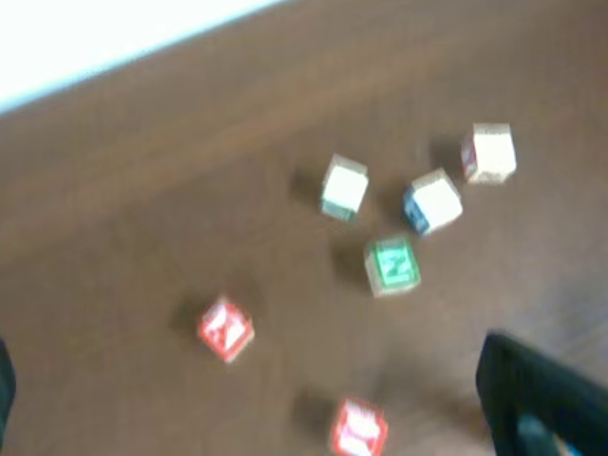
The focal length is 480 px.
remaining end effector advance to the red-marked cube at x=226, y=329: 19 centimeters
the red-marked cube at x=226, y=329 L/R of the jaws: left
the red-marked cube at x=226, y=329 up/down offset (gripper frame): down: 17 centimeters
